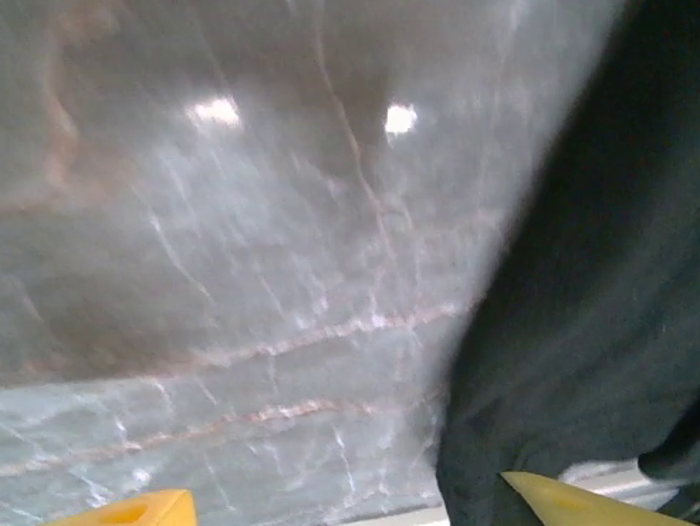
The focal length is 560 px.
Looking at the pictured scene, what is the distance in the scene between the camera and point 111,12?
0.062m

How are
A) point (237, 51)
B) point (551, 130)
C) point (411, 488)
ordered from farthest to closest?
point (411, 488), point (551, 130), point (237, 51)

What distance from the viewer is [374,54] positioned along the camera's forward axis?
0.248 feet

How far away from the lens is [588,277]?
0.368 feet

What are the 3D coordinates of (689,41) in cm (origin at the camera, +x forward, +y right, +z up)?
(8.3, 4.9, 3.2)

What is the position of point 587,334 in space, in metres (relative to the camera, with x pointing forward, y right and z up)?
(0.129, 0.055, -0.017)

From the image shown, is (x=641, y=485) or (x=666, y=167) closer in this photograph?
(x=666, y=167)

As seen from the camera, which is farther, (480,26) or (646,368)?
(646,368)

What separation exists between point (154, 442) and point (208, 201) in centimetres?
6.5

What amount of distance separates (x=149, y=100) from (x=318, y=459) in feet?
0.351

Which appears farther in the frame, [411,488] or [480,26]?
[411,488]

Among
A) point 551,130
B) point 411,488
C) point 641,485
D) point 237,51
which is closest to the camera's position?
point 237,51

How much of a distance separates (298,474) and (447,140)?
4.01 inches

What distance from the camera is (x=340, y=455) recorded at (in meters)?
0.149

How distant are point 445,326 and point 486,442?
1.96 inches

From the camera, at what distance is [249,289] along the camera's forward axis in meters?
0.097

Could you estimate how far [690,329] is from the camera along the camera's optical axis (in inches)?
5.76

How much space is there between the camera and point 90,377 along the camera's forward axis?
10.0 cm

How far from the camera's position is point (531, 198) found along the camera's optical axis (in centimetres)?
10.3

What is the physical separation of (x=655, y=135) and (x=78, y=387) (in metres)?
0.109

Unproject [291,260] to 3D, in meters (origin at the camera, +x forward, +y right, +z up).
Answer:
(0.096, -0.010, 0.000)

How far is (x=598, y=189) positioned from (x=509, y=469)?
102 millimetres

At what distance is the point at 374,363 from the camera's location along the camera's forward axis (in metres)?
0.124
